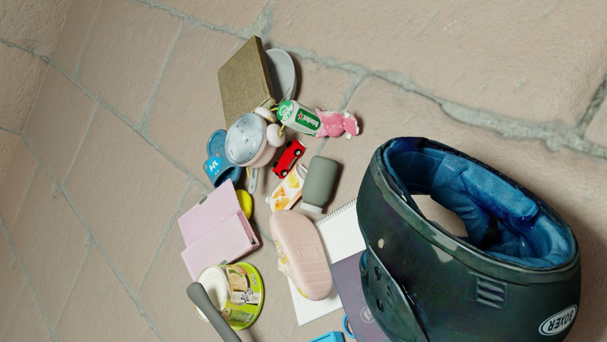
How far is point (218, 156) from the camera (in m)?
1.159
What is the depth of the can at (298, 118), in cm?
99.9
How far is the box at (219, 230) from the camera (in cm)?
112.8
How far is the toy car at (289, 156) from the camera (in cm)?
105.4
